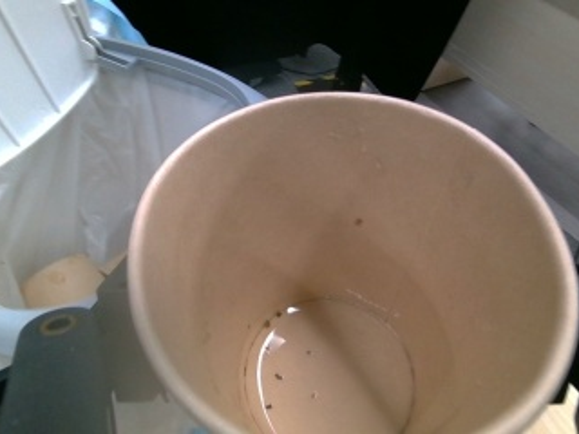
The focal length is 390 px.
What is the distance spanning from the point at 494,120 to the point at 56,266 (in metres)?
2.016

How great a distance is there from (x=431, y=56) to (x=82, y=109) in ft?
4.189

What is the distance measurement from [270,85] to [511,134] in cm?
113.7

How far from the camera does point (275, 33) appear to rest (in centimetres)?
152.8

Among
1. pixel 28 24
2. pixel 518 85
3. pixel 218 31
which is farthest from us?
pixel 518 85

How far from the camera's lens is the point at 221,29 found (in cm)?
138.6

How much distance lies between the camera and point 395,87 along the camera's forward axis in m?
1.492

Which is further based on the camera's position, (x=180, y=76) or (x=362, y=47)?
(x=362, y=47)

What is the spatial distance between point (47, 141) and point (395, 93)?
142.7cm

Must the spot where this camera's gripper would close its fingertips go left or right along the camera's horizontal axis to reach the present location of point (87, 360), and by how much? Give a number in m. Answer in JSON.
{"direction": "left", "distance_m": 0.036}

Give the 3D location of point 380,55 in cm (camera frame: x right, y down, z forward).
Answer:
(34.4, -61.1, 147.9)

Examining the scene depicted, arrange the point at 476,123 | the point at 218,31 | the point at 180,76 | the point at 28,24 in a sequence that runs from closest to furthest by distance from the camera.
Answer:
the point at 28,24 → the point at 180,76 → the point at 218,31 → the point at 476,123

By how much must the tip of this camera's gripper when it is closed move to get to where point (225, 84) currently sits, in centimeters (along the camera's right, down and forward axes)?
(-4.9, -9.0, 13.4)

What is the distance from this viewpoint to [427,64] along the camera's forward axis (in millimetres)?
1321

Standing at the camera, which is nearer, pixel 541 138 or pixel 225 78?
pixel 225 78

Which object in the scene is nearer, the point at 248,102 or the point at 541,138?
the point at 248,102

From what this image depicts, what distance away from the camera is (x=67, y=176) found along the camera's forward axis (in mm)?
294

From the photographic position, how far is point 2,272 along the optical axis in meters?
0.271

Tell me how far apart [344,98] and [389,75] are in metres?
1.550

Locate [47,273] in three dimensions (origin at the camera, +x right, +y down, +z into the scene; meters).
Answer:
(-0.182, 0.043, 0.294)

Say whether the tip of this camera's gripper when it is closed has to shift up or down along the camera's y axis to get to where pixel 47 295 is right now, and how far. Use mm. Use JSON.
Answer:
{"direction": "down", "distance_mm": 52}

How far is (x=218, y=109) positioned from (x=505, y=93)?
5.355 ft

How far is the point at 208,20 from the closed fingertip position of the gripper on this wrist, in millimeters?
1426

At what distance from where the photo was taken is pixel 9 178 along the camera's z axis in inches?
9.36

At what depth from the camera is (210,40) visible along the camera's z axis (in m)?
1.393

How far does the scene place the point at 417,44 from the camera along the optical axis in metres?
1.323

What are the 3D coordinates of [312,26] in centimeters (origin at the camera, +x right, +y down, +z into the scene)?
(9.2, -78.2, 160.3)
